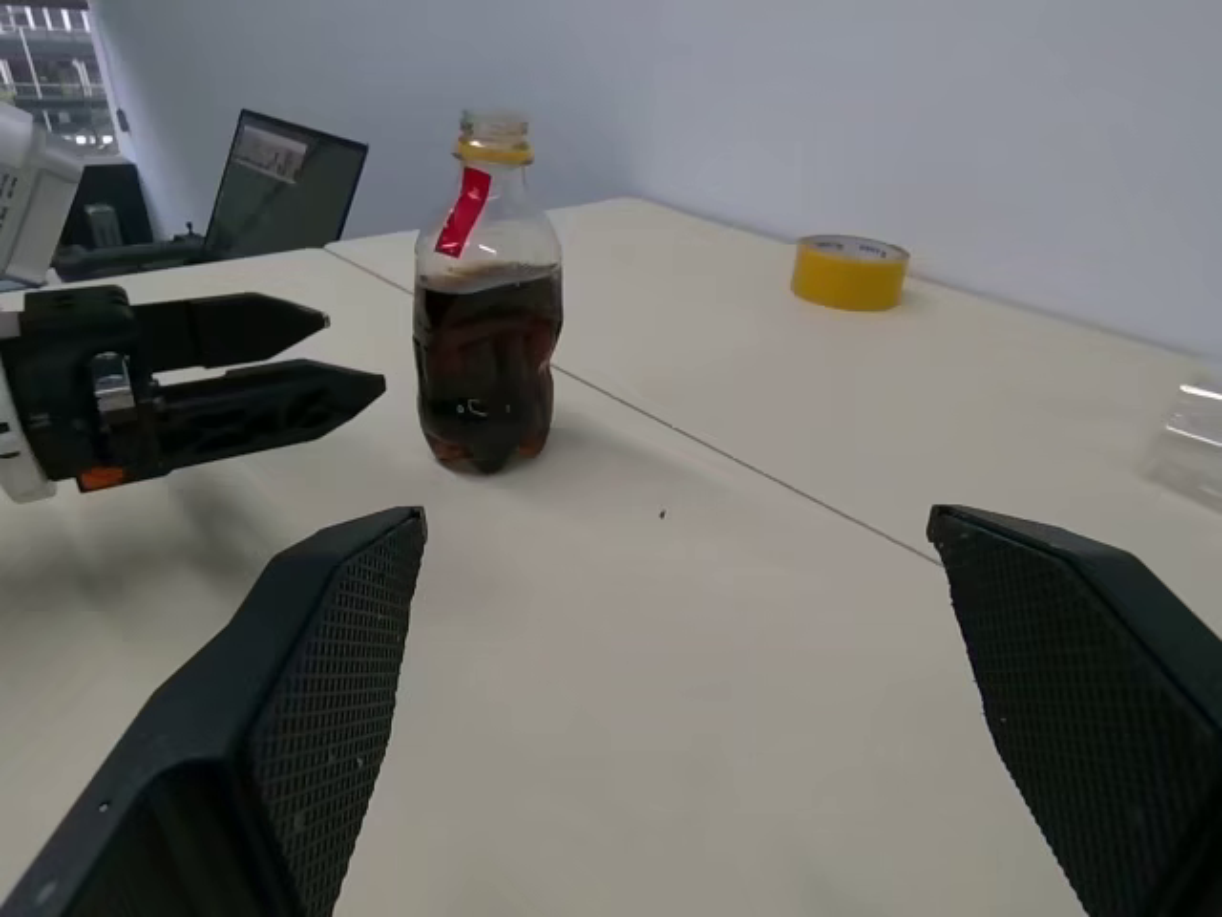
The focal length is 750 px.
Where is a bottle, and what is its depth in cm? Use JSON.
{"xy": [485, 323], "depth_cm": 31.8}
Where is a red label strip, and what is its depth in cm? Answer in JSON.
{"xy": [468, 205], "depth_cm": 30.6}
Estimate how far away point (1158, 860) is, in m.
0.06
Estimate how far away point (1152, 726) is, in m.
0.06
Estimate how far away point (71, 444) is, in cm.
23.5
